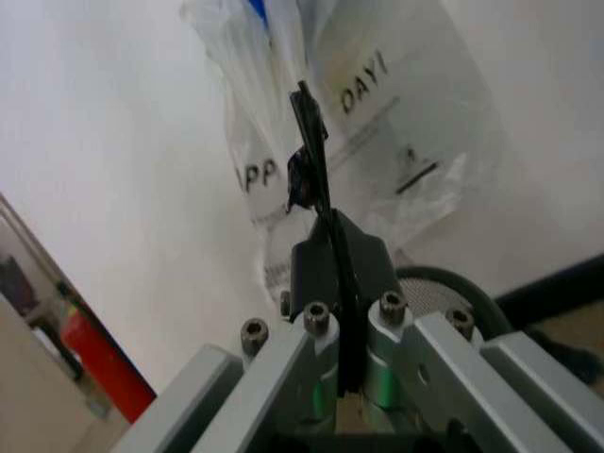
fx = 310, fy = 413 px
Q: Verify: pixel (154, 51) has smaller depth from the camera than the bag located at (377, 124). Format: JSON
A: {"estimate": false}
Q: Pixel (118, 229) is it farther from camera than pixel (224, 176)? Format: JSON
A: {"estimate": true}
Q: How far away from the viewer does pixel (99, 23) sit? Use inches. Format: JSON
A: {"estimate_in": 19.5}
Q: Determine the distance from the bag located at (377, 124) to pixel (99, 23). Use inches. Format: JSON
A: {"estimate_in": 18.3}
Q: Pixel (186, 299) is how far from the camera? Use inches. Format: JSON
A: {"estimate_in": 26.4}
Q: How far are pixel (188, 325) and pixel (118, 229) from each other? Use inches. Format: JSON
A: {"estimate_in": 8.6}
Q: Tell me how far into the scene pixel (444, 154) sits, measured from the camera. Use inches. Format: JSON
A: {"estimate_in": 15.9}
